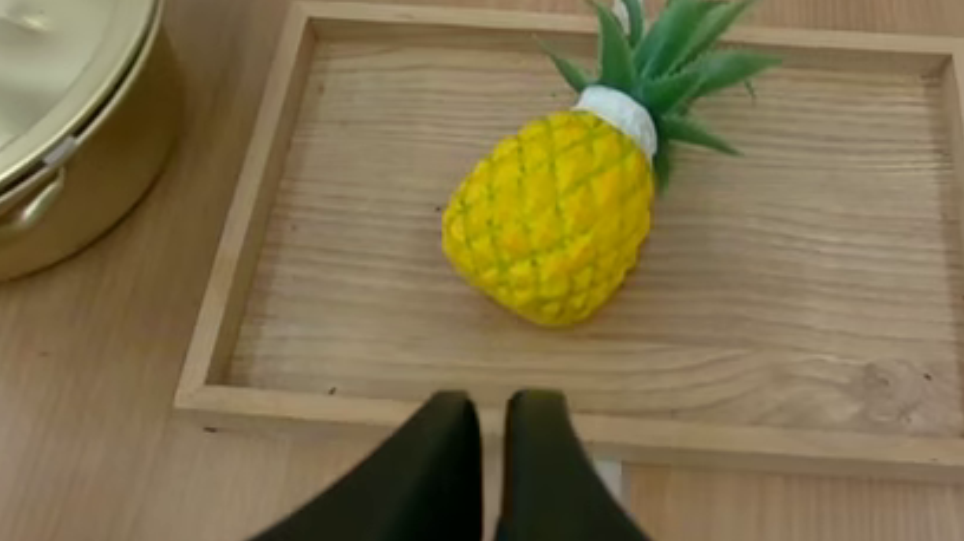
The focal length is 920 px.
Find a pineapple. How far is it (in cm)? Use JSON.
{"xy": [549, 220], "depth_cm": 26.4}
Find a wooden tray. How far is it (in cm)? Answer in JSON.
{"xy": [811, 320], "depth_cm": 30.9}
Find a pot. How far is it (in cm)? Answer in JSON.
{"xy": [8, 76], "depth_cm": 28.1}
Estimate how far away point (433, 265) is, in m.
0.319
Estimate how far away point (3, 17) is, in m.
0.291
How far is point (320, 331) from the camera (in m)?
0.307
